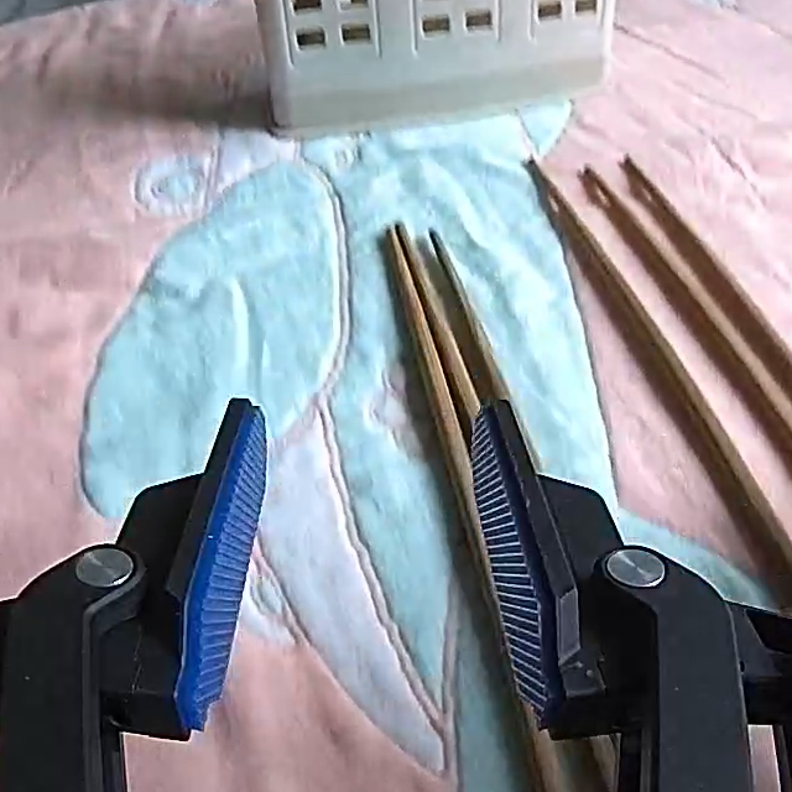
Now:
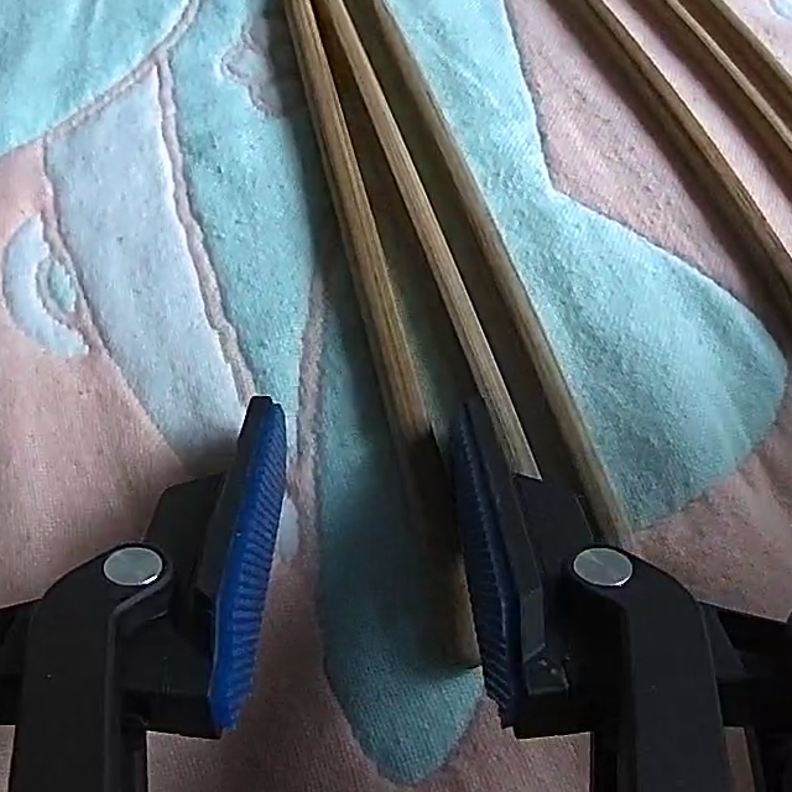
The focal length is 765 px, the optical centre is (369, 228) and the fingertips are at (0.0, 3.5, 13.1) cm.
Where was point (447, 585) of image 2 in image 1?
[544, 785]
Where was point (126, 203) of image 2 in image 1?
[311, 532]
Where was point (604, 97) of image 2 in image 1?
[659, 419]
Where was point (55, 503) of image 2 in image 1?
[282, 743]
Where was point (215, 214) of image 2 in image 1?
[378, 541]
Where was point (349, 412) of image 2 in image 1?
[477, 679]
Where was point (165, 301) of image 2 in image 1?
[348, 606]
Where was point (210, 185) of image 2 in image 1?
[372, 517]
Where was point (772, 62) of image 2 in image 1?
out of view
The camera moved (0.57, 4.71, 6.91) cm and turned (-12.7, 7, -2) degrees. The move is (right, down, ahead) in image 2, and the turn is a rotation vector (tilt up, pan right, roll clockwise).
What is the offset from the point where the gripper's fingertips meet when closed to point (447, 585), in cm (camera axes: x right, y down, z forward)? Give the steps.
In image 1: (544, 785)
Lens distortion: too large to triangulate
Depth ≈ 11.5 cm
Right of the camera ≈ 1.3 cm
Down from the camera ≈ 5.9 cm
Offset = (right, down, depth) - fingertips = (1.3, 5.9, 11.5) - (0.0, 3.5, 13.1) = (1.3, 2.4, -1.6) cm
If I closed now, would that point be between the fingertips? no
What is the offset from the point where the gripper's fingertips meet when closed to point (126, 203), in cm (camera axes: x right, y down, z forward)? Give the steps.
In image 1: (311, 532)
Lens distortion: too large to triangulate
Depth ≈ 16.1 cm
Right of the camera ≈ -5.3 cm
Down from the camera ≈ -0.5 cm
Offset = (right, down, depth) - fingertips = (-5.3, -0.5, 16.1) - (0.0, 3.5, 13.1) = (-5.3, -4.0, 3.0) cm
If I closed now, would that point be between the fingertips? no
